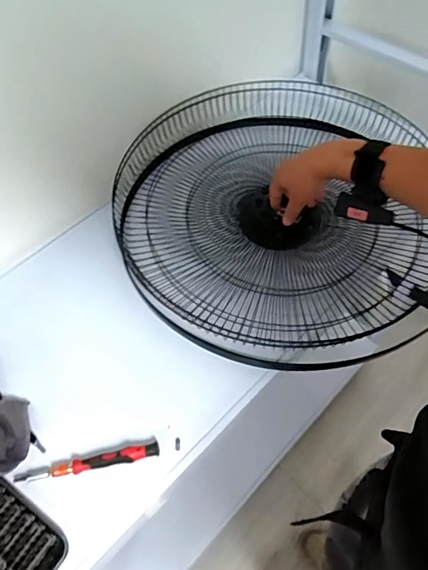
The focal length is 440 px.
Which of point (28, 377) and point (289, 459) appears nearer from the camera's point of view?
point (28, 377)

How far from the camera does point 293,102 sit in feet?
2.58

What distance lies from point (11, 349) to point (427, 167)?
59.6 centimetres

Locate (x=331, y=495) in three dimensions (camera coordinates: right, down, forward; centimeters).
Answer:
(35.7, 63.6, 136.2)

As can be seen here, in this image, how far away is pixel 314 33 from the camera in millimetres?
804

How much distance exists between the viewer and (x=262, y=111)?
2.605ft

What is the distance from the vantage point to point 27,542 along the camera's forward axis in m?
0.48

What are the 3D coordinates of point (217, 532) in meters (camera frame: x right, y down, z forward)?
(0.012, 0.688, 1.267)

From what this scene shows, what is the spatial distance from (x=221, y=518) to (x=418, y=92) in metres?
1.17

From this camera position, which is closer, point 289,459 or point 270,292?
point 270,292

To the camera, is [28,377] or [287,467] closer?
[28,377]

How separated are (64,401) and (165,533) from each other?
740 mm

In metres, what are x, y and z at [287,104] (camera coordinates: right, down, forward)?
(0.135, -0.330, 0.793)

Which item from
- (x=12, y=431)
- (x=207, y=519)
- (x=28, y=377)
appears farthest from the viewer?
(x=207, y=519)

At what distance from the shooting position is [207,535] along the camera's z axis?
1255 mm

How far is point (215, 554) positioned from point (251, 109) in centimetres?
116.3

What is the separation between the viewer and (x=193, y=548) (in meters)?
1.24

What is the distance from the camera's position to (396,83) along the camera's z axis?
78.5cm

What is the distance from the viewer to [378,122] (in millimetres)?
725

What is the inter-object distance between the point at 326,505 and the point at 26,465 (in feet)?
3.64

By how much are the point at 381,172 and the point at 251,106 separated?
37.1cm

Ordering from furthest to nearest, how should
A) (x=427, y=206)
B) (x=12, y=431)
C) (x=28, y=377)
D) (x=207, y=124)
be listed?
(x=207, y=124) → (x=28, y=377) → (x=12, y=431) → (x=427, y=206)

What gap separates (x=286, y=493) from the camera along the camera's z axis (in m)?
1.35
